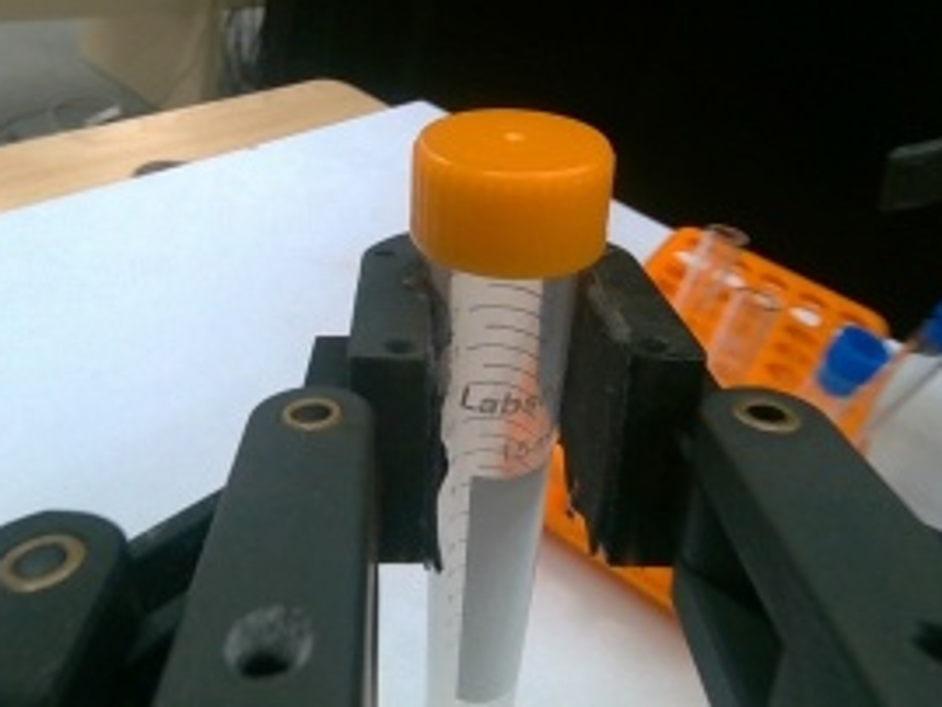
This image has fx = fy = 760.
1. how wide would u say the orange cap is
Answer in cm.
Approximately 2.2 cm
2. Give me the depth of the orange cap. Answer in cm.
Approximately 8.4 cm
